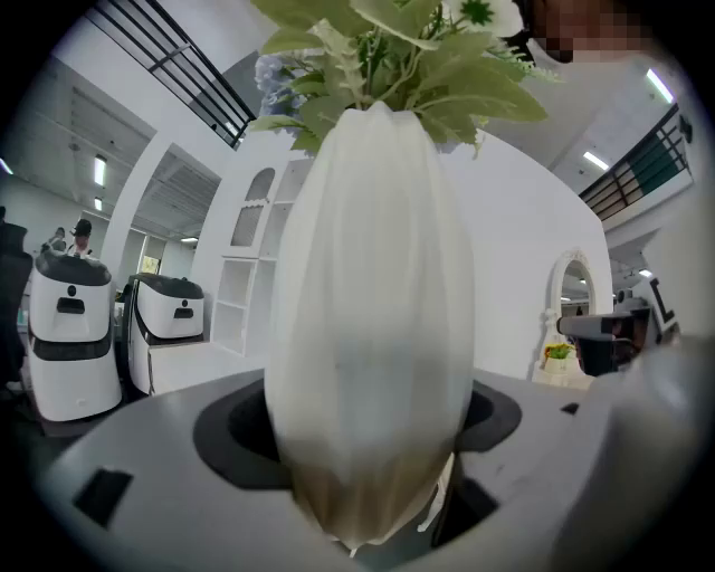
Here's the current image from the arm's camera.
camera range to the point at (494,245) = 0.302 m
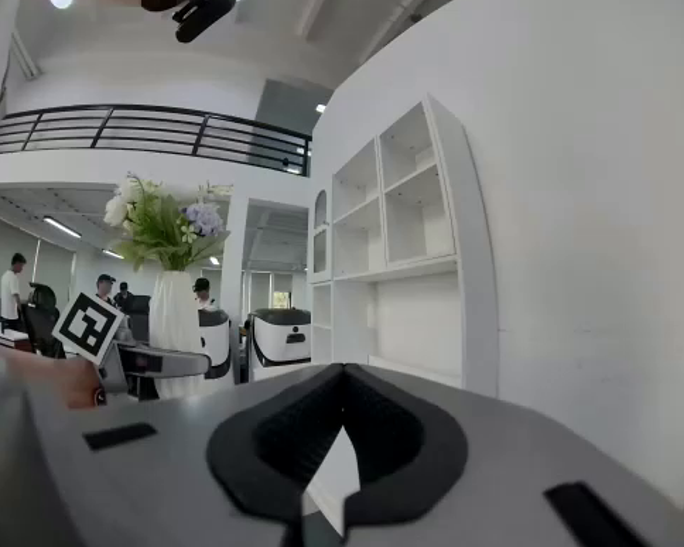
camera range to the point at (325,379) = 0.093 m
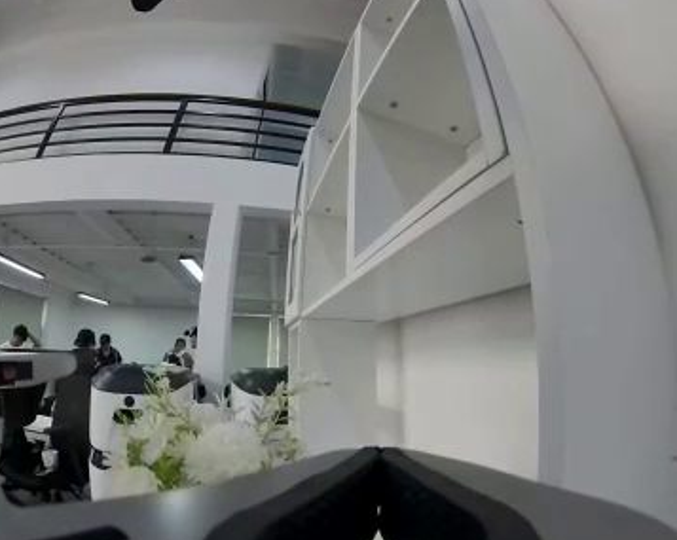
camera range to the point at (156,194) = 2.114 m
